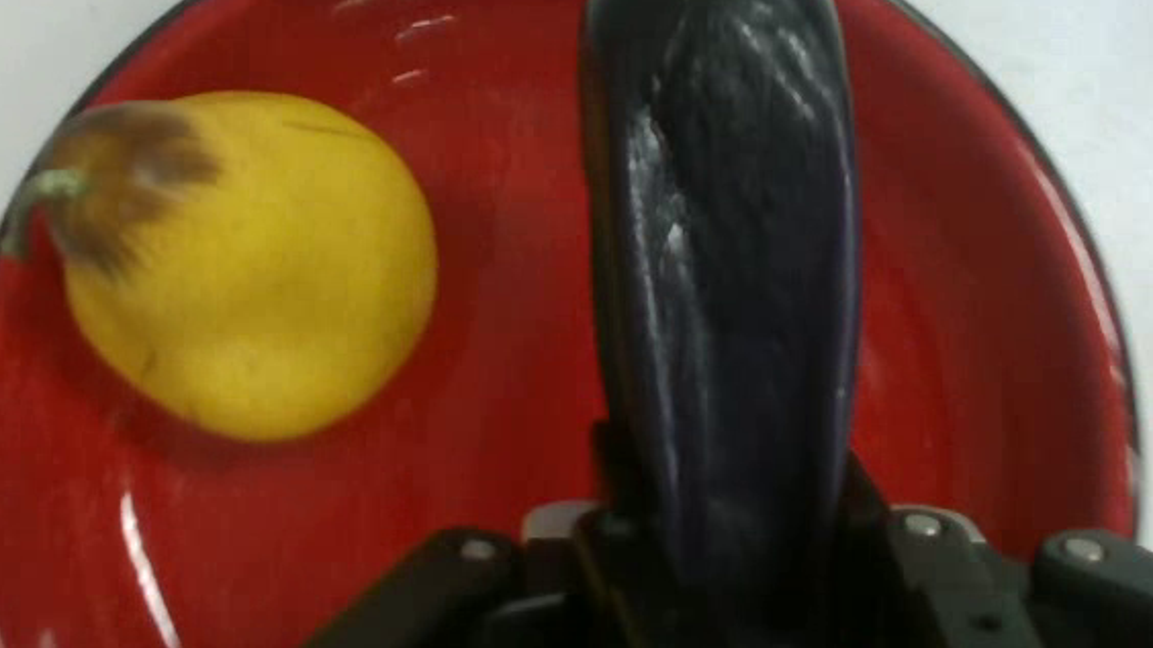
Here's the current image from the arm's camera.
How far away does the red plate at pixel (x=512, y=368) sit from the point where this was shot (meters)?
The red plate at pixel (x=512, y=368) has a depth from the camera of 0.288 meters.

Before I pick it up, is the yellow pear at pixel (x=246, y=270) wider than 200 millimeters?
no

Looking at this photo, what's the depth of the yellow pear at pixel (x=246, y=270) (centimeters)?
The distance between the lens and the yellow pear at pixel (x=246, y=270) is 22.7 centimeters.

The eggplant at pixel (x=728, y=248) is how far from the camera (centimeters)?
The distance from the camera to the eggplant at pixel (x=728, y=248) is 14.7 centimeters.

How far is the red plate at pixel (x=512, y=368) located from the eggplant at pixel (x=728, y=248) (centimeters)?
The segment joining the red plate at pixel (x=512, y=368) and the eggplant at pixel (x=728, y=248) has a length of 14.6 centimeters.

